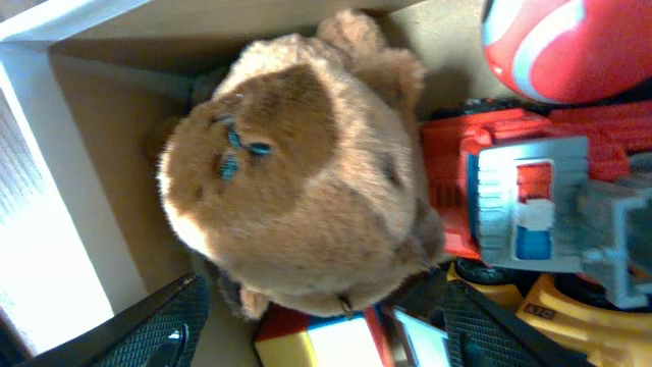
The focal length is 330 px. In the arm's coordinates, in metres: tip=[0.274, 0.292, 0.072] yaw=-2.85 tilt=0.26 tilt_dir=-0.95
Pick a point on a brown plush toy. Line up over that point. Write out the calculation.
Brown plush toy: at (292, 177)
Where the gripper would land: (322, 303)
Offset right in the image ≈ -0.005 m
Offset up in the image ≈ 0.039 m
Image right, in the arm's axes = (cos(yaw), sin(yaw)) = (cos(-2.85), sin(-2.85)) = (-0.958, -0.287)
Image up, in the arm's axes = (-sin(yaw), cos(yaw)) = (0.287, -0.958)
Move = offset right * image right + offset up * image up = -0.005 * (-0.958, -0.287) + 0.039 * (0.287, -0.958) = (0.016, -0.036) m
Target = tip + move = (0.274, 0.292) + (0.016, -0.036) = (0.290, 0.256) m
Length of the move = sqrt(0.016^2 + (-0.036)^2) = 0.039 m
Lined up to begin with (within 0.02 m)? 0.039 >= 0.02, so no
